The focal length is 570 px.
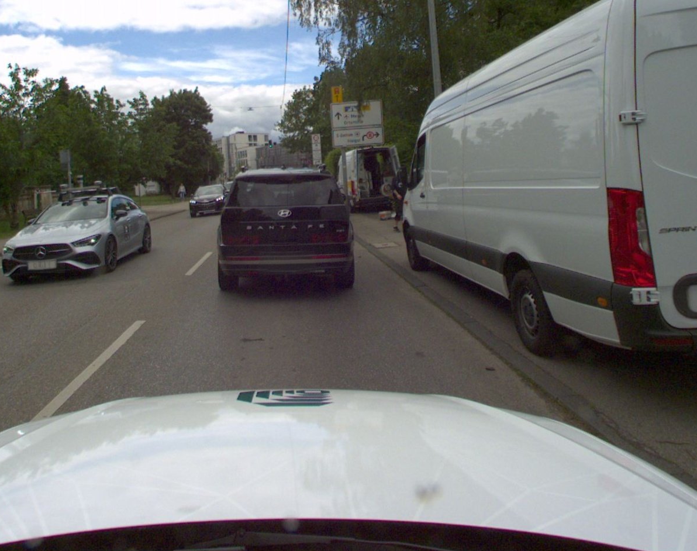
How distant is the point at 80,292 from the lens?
789 cm

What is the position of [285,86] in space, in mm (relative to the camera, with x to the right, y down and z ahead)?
(-3246, -9358, 27387)

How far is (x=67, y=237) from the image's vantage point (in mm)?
9535

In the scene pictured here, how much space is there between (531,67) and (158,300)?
5104 mm

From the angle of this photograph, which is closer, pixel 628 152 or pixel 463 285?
pixel 628 152

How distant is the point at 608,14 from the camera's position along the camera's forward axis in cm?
354

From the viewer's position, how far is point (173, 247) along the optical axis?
1340cm

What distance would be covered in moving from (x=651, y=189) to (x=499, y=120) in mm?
1936

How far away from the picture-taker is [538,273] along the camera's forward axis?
15.4ft

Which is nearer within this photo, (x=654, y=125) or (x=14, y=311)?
(x=654, y=125)

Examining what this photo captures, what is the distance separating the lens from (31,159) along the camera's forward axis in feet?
64.7

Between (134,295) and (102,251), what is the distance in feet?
9.03

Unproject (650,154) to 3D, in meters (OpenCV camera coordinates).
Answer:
(1.75, -0.72, 3.53)

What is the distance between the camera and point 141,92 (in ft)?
103

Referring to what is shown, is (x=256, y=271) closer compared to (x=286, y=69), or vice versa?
(x=256, y=271)

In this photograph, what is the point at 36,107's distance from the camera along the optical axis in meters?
19.4

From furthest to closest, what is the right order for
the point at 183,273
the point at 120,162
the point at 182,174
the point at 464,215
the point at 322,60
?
the point at 182,174 > the point at 120,162 > the point at 322,60 > the point at 183,273 > the point at 464,215

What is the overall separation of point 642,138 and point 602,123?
0.75 feet

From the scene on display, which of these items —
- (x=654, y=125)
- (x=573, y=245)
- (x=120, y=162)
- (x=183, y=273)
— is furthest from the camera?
(x=120, y=162)

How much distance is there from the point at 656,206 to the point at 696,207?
212 millimetres

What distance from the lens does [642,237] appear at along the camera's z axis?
358 centimetres

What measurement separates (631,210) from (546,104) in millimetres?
1177

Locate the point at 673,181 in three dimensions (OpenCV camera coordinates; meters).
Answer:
(1.87, -0.57, 3.55)
